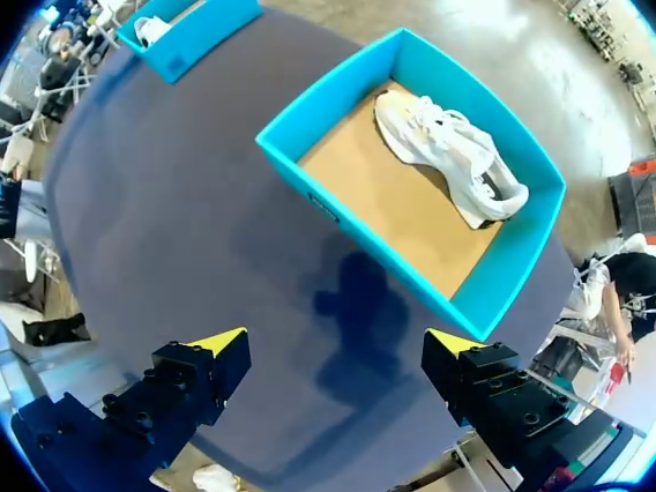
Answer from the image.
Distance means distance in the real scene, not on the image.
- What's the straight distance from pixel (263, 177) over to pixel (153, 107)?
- Around 384 millimeters
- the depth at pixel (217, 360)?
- Around 82 millimeters
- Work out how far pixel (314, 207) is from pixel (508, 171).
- Around 325 millimeters
